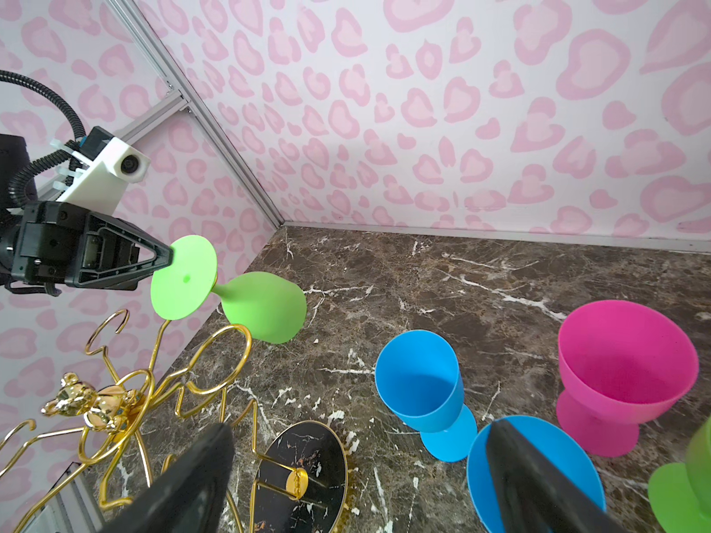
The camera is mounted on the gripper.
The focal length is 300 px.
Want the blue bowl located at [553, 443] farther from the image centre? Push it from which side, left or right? Left
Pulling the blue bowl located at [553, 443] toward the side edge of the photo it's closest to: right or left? Right
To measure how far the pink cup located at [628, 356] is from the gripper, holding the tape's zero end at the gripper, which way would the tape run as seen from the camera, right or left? Right
